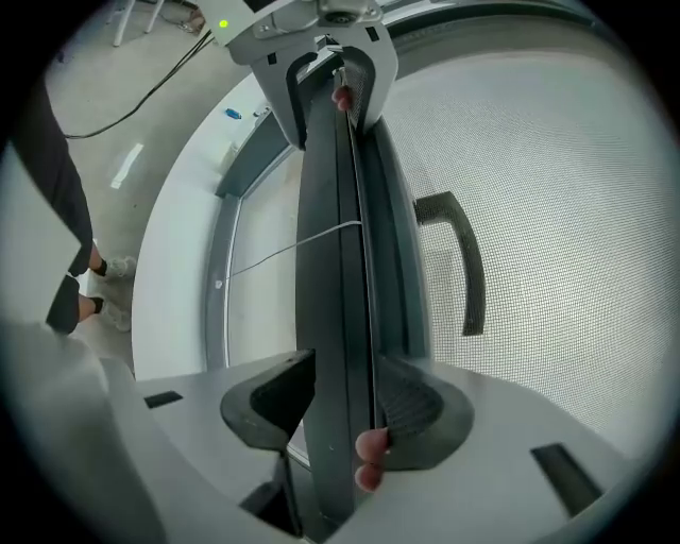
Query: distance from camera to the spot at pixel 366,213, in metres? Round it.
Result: 0.13 metres.
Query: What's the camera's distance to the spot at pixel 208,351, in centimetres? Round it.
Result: 45 centimetres.
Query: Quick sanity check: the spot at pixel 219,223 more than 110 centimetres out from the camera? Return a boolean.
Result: False
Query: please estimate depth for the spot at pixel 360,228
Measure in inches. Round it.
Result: 5 inches.
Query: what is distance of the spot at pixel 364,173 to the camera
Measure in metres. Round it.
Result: 0.14 metres.
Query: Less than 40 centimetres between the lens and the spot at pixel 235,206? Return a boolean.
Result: False
